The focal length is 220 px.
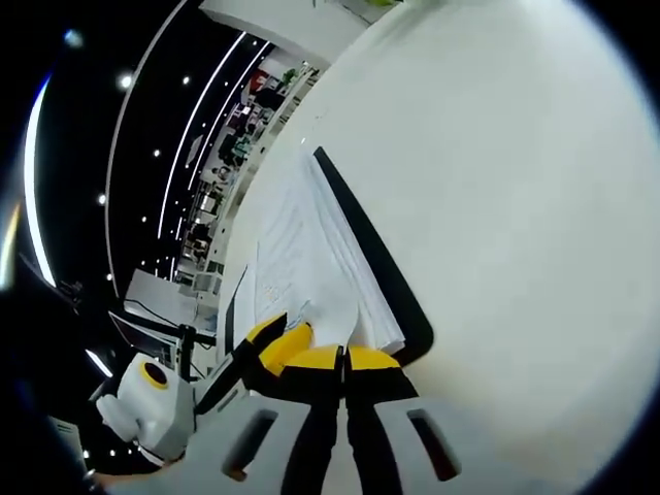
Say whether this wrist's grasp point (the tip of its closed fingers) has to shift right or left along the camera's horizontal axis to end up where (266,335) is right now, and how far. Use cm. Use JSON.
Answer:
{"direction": "left", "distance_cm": 6.8}

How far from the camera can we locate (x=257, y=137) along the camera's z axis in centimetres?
332.7

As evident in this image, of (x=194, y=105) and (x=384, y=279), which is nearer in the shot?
(x=384, y=279)

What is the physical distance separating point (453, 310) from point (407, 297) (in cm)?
2.7

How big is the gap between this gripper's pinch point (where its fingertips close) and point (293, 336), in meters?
0.044

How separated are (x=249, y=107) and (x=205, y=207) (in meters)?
2.863

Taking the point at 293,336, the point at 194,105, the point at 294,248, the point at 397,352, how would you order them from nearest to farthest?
the point at 397,352 < the point at 293,336 < the point at 294,248 < the point at 194,105

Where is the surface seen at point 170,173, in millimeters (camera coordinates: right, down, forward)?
(-4063, -1919, 3863)

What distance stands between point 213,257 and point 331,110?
114.97 inches

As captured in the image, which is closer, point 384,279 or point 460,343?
point 460,343

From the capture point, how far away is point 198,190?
4942 mm

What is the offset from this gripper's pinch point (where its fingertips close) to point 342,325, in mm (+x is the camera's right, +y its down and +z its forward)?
(-1, -16, 6)

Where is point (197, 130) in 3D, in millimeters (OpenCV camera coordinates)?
(-3860, -3357, 4344)

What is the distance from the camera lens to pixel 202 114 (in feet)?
13.548

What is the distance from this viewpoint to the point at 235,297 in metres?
0.458

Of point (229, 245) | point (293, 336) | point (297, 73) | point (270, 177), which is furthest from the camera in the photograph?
point (297, 73)

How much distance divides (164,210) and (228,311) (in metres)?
5.823

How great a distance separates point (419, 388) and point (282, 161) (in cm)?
57.6

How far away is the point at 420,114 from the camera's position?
14.8 cm

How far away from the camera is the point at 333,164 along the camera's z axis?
0.809ft

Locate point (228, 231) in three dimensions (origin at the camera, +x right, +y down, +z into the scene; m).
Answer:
(-1.386, -0.270, 2.494)

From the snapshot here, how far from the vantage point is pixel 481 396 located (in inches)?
2.42

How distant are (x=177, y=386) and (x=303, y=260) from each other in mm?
168

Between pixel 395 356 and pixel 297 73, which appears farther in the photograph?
pixel 297 73

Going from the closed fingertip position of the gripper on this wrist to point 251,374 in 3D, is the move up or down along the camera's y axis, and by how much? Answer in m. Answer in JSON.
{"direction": "down", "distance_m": 0.024}

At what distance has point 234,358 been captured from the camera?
0.160m

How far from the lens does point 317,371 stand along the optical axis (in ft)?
0.263
